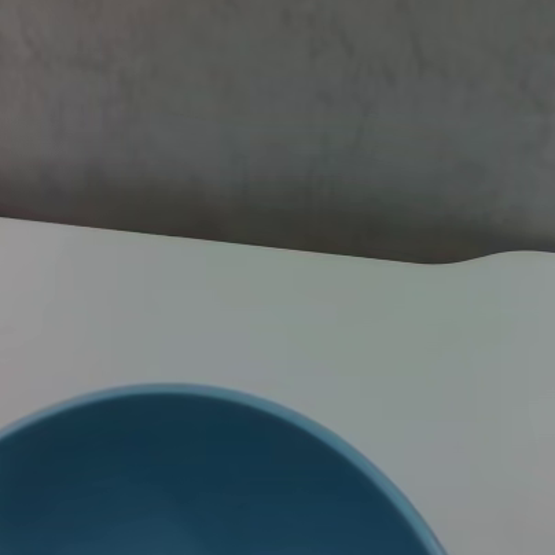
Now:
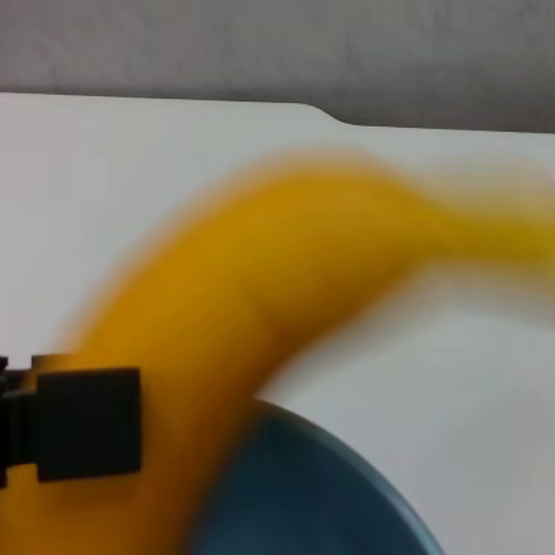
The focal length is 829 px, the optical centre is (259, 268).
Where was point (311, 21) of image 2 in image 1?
out of view
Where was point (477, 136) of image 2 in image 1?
[89, 232]
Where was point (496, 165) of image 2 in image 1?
[99, 261]
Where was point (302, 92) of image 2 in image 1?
out of view
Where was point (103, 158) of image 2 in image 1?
out of view
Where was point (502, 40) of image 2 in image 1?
[112, 146]
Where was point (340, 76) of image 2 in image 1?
out of view
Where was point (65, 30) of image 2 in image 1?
out of view
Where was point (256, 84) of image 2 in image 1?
out of view
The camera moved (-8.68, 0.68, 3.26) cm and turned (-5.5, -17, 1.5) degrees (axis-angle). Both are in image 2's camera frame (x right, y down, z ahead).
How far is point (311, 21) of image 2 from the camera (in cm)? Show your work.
Match in image 1: out of view, so can't triangulate
Depth by eye ≈ 58.1 cm
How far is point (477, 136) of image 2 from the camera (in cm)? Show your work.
Match in image 1: (89, 232)
Lens distortion: small
With the camera's turn undone = (89, 232) rotated by (5.5, 17, -1.5) degrees = (335, 154)
Parallax in x = 335 − 477 = -142 px
Pixels from centre = 335 − 259 = 76 px
Depth = (focal length × move right − pixels from centre × move ahead) / parallax = (829 × (-8.68) − 76 × 3.26) / (-142) = (-7195.72 − 247.76) / (-142) = -7443.48 / (-142) = 52.4 cm
